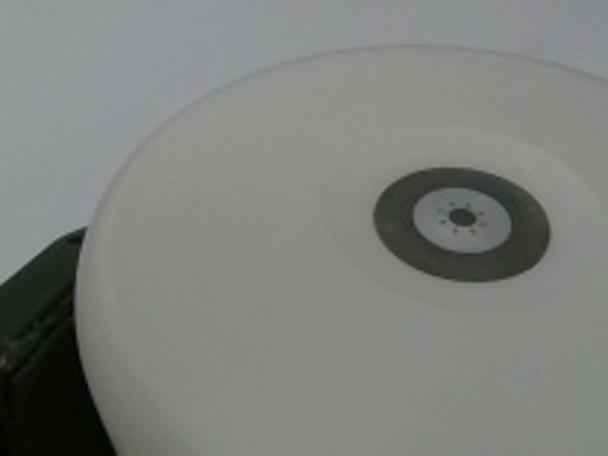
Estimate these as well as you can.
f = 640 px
Q1. Could you work out the distance between the surface at (530, 48) and the surface at (30, 119)? (Unit: centimetres) Round it. Digits only.
A1. 26

Q2. Pick the farther one: the surface at (180, 95) or the surface at (139, 436).
A2. surface at (180, 95)

Q3. Estimate how far from the lens the surface at (30, 119) is. (Unit: centimetres) Round it. Digits only.
A3. 31

Q4. Roughly how far is the surface at (139, 436) from the surface at (271, 269) in the actual scene? (Unit: centimetres) Round it. Digits only.
A4. 2

Q5. what is distance of the surface at (271, 269) to the camera
(Unit: centimetres) Round it. Digits only.
A5. 7

Q6. What's the distance to the surface at (165, 269) from the camera position? (Unit: centimetres) Round it. Digits only.
A6. 7

Q7. How far away does the surface at (427, 354) sit from the point where this was shot? (Unit: centimetres) Round it. Digits only.
A7. 6

